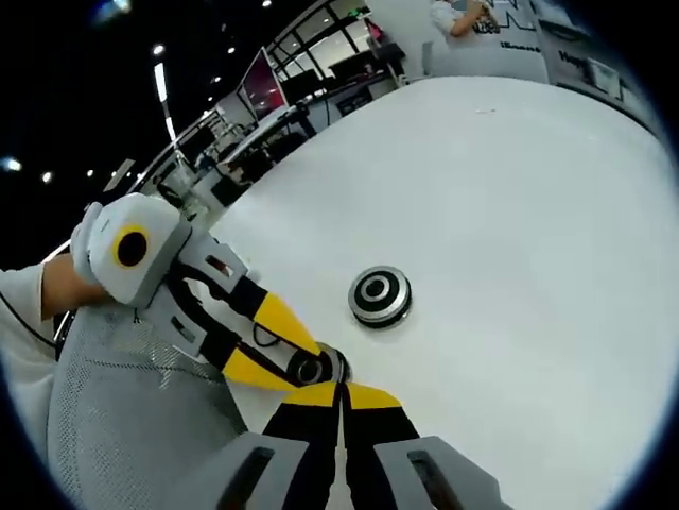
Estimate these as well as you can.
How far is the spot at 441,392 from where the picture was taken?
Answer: Roughly 4.1 in
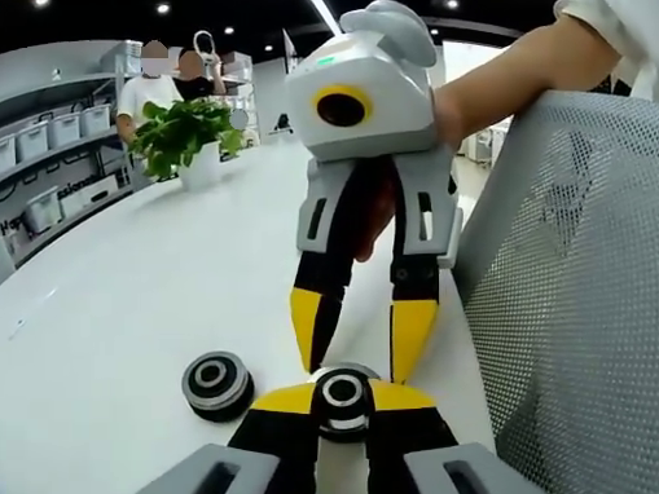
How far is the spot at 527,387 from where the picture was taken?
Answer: Roughly 4.4 in
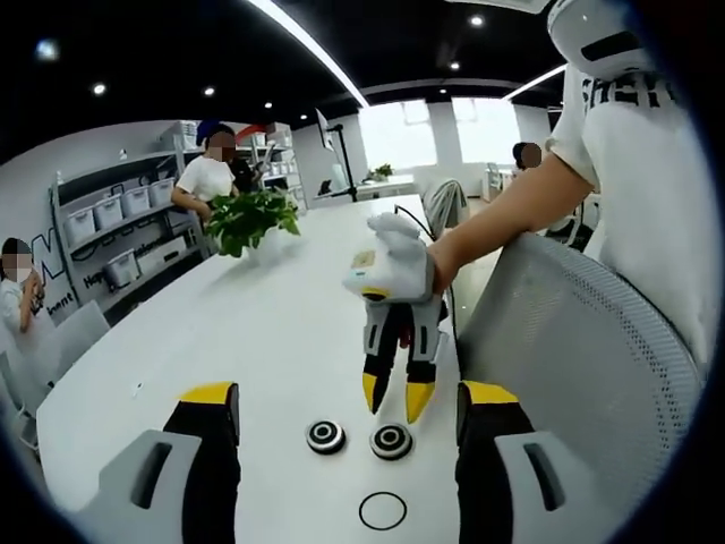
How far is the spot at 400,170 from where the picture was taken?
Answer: Roughly 203.5 in
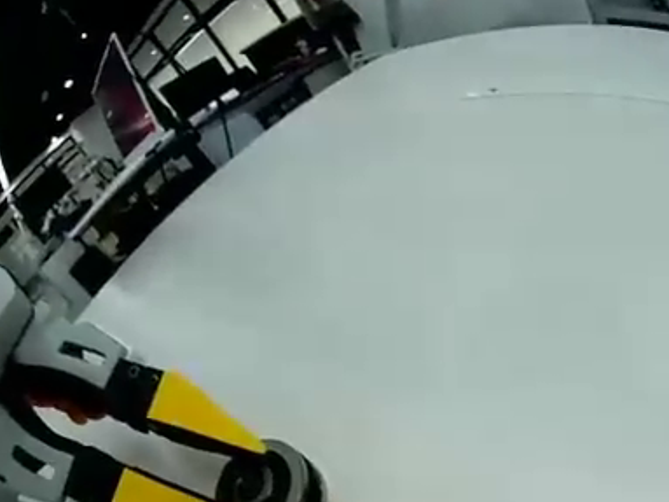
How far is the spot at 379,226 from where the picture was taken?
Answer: Roughly 9.7 in
